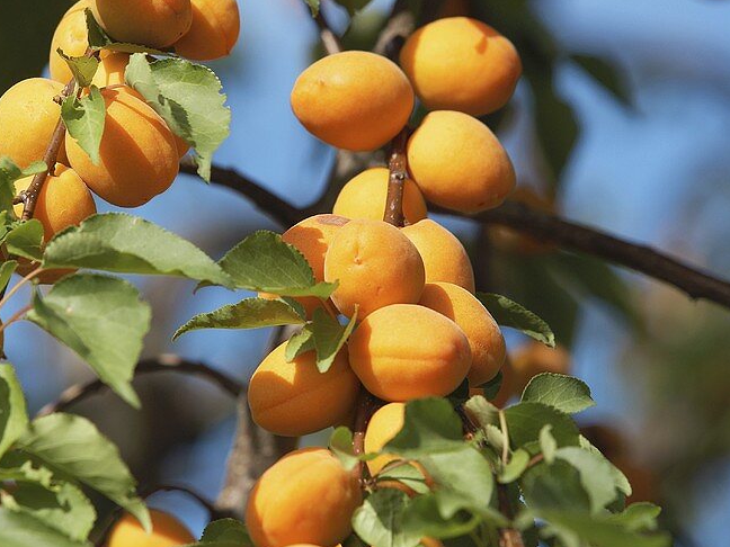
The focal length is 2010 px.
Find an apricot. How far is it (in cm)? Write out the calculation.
Location: (408, 352)
Opposite edges: (348, 348), (470, 359)
Span in pixels = √((470 - 348)² + (359 - 348)²) = 122 px
Real span ≈ 4.2 cm
Depth = focal length × real span / span in pixels = 2010 × 4.2 / 122 = 69.2 cm
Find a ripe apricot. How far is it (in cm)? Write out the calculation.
Location: (462, 65)
Opposite edges: (402, 50), (517, 80)
Span in pixels = √((517 - 402)² + (80 - 50)²) = 119 px
Real span ≈ 5.1 cm
Depth = focal length × real span / span in pixels = 2010 × 5.1 / 119 = 86.1 cm
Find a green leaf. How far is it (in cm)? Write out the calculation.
Location: (131, 250)
Opposite edges: (52, 238), (221, 268)
Span in pixels = √((221 - 52)² + (268 - 238)²) = 172 px
Real span ≈ 5.5 cm
Depth = focal length × real span / span in pixels = 2010 × 5.5 / 172 = 64.3 cm
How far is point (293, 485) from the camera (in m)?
0.668
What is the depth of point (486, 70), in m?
0.853
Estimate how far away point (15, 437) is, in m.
0.625
